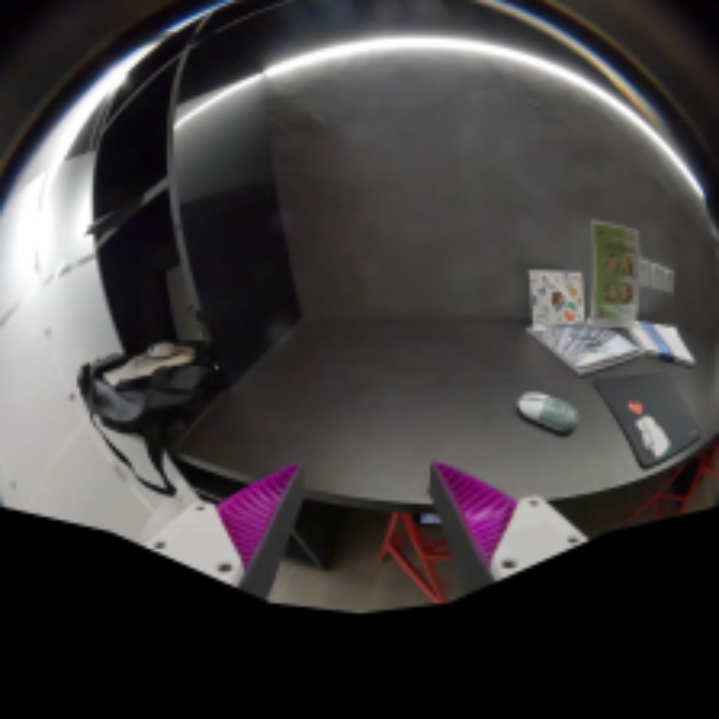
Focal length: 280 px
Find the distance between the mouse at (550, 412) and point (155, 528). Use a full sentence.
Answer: The distance of the mouse at (550, 412) from point (155, 528) is about 133.7 cm.
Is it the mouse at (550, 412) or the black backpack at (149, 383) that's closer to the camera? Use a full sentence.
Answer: Of the mouse at (550, 412) and the black backpack at (149, 383), the shallower in depth is the mouse.
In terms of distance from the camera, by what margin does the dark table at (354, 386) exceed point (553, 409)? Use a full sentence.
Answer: The additional distance from the camera to the dark table at (354, 386), beyond point (553, 409), is 18.3 cm.
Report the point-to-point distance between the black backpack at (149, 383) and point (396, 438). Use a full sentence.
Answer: The segment joining the black backpack at (149, 383) and point (396, 438) has a length of 45.8 cm.
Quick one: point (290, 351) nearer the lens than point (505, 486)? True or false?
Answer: false
